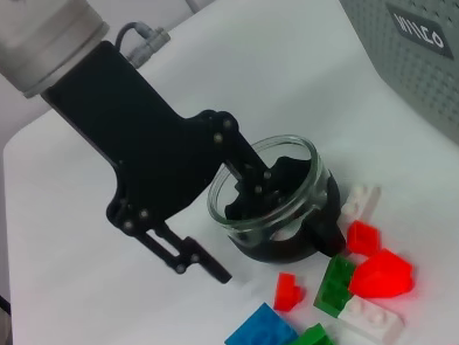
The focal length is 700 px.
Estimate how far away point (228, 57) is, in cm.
67.5
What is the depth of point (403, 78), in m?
0.44
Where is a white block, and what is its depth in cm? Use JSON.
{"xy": [366, 318], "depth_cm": 36.9}
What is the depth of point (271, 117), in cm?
56.5
